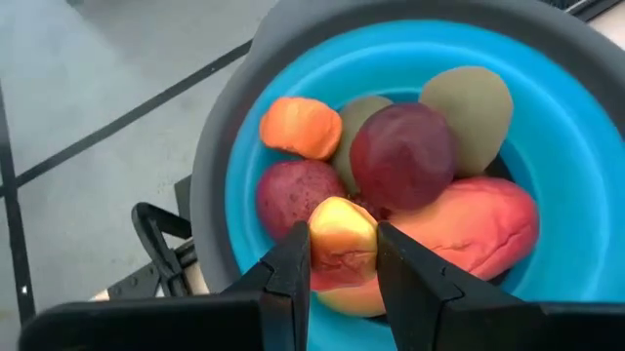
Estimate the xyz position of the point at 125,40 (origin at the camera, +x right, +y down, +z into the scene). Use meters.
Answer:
(-1.085, -0.793, 1.792)

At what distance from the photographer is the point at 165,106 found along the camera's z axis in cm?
153.5

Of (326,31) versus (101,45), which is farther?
(101,45)

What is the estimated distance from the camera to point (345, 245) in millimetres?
97

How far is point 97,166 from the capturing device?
4.859 feet

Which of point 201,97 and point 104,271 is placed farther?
point 201,97

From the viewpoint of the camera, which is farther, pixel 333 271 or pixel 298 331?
pixel 333 271

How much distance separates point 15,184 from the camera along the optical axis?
1536 mm

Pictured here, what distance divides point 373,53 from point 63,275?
1.62 meters

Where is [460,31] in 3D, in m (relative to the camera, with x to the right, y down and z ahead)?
(0.079, -0.080, 0.169)

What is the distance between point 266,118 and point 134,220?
25.7 cm

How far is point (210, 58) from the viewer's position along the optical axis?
160.9cm

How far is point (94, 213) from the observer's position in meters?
1.39

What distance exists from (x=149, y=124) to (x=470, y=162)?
1.64 meters

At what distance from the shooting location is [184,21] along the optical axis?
69.32 inches

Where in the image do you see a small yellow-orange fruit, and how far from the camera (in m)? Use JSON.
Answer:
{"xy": [341, 234], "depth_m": 0.097}

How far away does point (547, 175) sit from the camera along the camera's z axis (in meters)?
0.16
